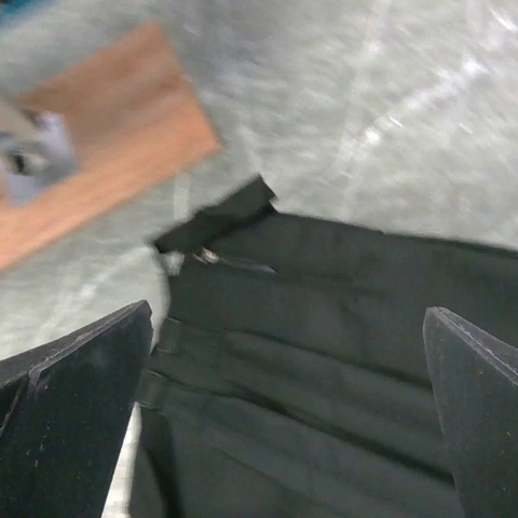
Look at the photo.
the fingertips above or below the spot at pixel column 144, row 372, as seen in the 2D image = above
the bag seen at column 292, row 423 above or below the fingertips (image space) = below
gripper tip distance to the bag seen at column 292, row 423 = 21.4 cm
